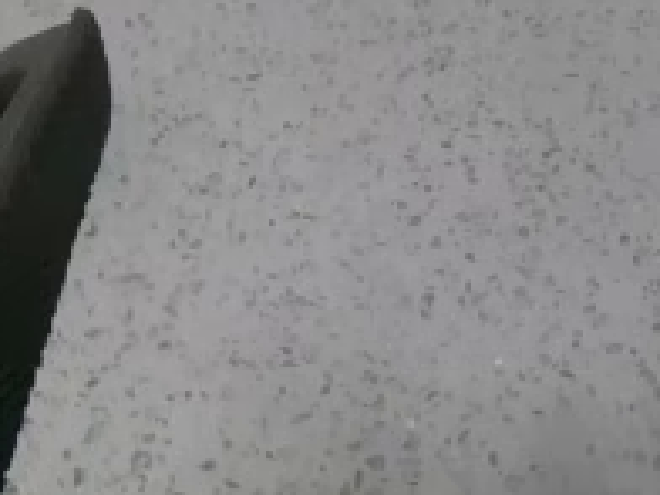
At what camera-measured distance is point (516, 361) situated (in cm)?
28.7

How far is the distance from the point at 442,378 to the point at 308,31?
0.453 feet

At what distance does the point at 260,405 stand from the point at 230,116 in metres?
0.101

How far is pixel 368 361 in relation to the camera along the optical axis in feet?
0.948

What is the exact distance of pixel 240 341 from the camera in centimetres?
29.4

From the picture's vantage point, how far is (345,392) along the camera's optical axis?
28.4 centimetres

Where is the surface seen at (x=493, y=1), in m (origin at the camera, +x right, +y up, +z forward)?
(0.057, 0.086, 0.372)

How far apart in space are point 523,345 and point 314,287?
58mm

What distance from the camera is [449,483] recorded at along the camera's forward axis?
26.8cm

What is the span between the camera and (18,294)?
0.329ft

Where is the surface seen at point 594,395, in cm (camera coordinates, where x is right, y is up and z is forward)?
(6.8, -3.7, 28.0)

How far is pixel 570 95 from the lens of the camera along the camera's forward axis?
1.126 ft

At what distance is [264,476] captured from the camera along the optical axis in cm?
27.1

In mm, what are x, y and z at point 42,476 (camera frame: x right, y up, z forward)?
(-68, -54, 274)

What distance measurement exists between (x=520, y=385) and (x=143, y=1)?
0.191 metres

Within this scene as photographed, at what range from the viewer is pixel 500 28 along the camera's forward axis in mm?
363

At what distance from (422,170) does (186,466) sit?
111 millimetres
